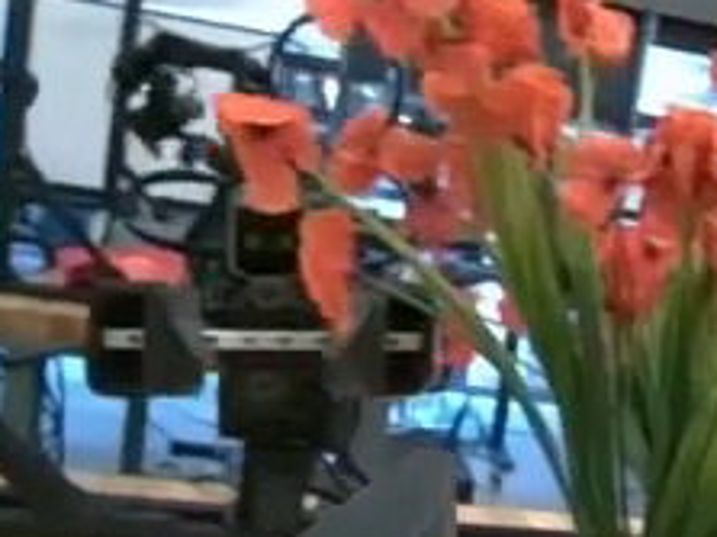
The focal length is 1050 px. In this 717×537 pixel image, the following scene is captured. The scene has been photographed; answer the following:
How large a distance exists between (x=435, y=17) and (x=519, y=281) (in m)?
0.080

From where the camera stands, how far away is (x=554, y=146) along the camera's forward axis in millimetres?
304

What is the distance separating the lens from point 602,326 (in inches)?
12.07

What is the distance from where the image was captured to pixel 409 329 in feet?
1.984

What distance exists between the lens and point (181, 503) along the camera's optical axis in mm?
822

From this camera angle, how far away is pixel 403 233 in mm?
324

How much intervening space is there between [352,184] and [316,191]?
0.013 meters

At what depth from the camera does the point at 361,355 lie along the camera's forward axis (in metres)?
0.590

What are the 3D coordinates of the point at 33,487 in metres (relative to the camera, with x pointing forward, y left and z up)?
(0.755, 0.213, -0.149)

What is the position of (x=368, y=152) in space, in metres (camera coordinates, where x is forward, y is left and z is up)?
(0.308, -0.004, 0.033)

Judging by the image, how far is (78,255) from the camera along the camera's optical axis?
2.195m

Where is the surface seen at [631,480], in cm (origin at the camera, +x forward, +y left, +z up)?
(33.5, -9.1, -7.0)

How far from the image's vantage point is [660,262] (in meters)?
0.310

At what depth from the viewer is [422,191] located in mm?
313

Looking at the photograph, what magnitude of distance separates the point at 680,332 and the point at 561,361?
0.126 feet
